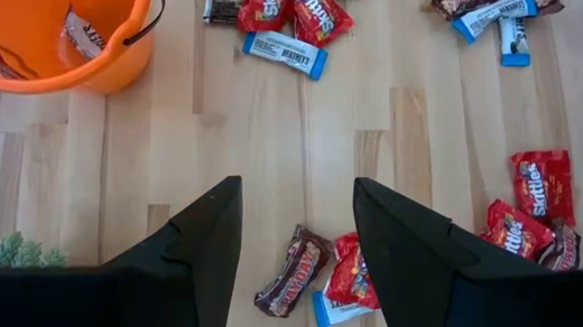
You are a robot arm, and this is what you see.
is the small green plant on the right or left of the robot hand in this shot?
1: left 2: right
1

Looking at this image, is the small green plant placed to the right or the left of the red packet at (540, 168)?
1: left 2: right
1

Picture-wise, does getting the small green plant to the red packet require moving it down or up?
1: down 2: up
2

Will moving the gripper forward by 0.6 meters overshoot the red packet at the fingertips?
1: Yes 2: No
1

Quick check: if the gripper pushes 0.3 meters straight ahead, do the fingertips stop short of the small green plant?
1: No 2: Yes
1

